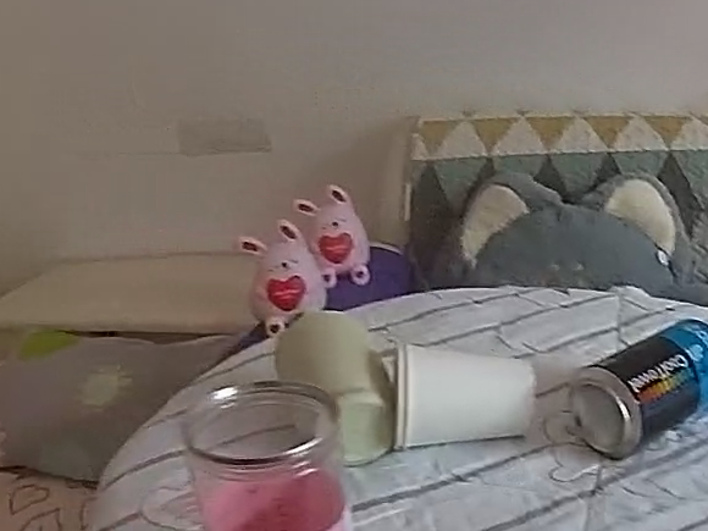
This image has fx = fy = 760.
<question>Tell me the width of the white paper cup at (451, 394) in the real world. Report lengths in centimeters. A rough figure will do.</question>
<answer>6 centimeters.</answer>
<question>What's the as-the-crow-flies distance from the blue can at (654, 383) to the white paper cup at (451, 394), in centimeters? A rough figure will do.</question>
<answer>13 centimeters.</answer>
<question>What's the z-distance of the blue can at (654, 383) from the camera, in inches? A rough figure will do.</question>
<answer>18 inches.</answer>
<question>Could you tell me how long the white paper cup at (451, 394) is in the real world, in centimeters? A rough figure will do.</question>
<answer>9 centimeters.</answer>
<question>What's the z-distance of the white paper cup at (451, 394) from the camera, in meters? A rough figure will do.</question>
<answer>0.49 meters.</answer>
